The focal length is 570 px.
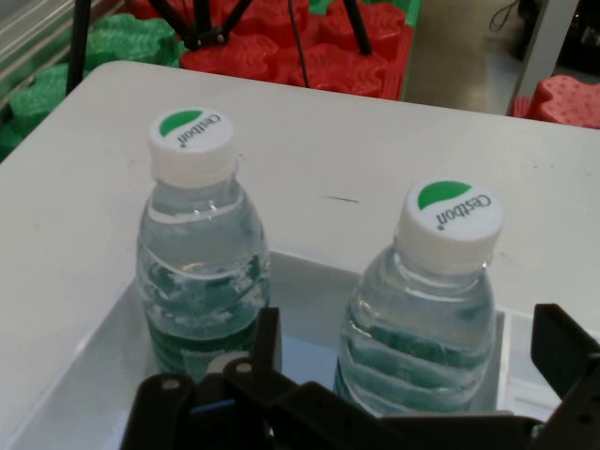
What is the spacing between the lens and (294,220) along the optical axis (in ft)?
1.497

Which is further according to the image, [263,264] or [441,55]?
[441,55]

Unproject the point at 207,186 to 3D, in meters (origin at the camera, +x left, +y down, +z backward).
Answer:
(0.035, -0.015, -0.214)

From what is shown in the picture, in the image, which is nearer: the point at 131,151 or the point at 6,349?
the point at 6,349

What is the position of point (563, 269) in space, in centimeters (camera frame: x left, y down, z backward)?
(-19.6, 3.3, -42.5)

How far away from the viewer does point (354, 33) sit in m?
0.738

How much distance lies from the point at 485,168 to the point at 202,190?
0.360 meters

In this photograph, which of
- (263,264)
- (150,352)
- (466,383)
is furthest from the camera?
(150,352)

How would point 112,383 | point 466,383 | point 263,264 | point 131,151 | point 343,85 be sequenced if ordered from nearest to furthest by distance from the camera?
point 466,383, point 263,264, point 112,383, point 131,151, point 343,85

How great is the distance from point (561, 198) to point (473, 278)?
0.332m

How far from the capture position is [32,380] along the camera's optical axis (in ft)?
1.143

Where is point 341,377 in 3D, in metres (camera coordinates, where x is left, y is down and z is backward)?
(-0.018, 0.067, -0.248)

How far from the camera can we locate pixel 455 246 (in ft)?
0.590

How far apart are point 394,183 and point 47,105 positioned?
1.389 feet

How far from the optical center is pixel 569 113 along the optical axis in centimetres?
66.4

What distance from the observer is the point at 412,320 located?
0.671 ft

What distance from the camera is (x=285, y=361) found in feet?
1.173

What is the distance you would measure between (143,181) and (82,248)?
8.6cm

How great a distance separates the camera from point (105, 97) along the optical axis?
1.889 ft

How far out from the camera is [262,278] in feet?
0.838

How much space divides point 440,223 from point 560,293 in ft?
0.891

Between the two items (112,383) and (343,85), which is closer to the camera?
(112,383)

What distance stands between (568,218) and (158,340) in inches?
13.85
